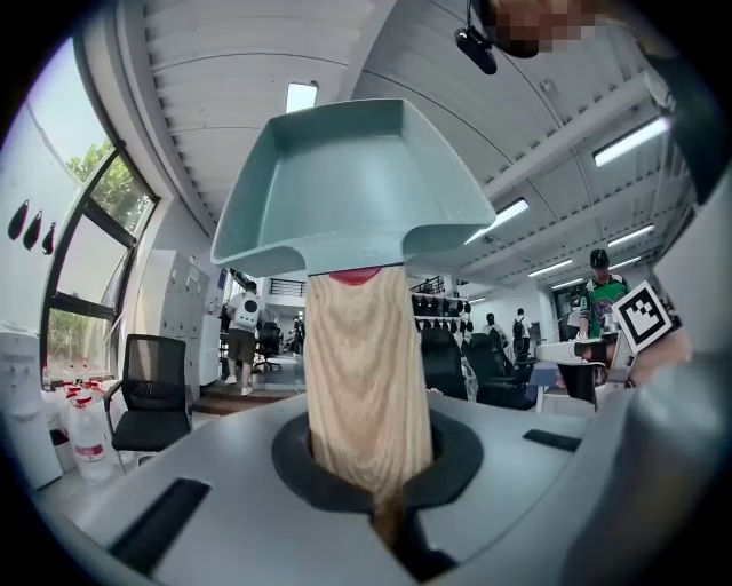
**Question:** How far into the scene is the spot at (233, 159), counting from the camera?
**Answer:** 54.7 in

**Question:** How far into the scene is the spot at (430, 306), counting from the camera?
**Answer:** 124.7 in

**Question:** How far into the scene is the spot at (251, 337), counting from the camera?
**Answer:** 85.0 in

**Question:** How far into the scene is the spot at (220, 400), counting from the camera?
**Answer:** 69.5 in

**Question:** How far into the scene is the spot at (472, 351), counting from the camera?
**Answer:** 64.0 in

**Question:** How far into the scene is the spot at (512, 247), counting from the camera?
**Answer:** 120.7 in

